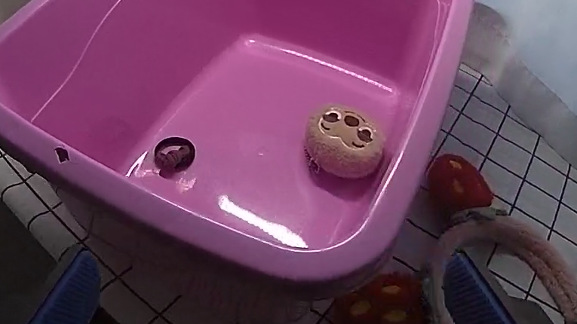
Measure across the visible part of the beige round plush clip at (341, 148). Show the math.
True span: about 5.9 cm
Edges: (332, 174), (355, 113)
Apparent span = sqrt((355 - 332)^2 + (174 - 113)^2) = 65 px
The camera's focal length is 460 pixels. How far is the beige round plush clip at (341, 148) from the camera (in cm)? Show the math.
Distance from the camera = focal length * true span / apparent span = 460 * 5.9 / 65 = 41.8 cm
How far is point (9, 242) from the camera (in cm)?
66.8
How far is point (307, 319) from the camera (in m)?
0.324
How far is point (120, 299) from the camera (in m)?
0.322
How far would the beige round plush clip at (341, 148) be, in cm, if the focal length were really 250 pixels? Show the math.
Distance from the camera = focal length * true span / apparent span = 250 * 5.9 / 65 = 22.7 cm
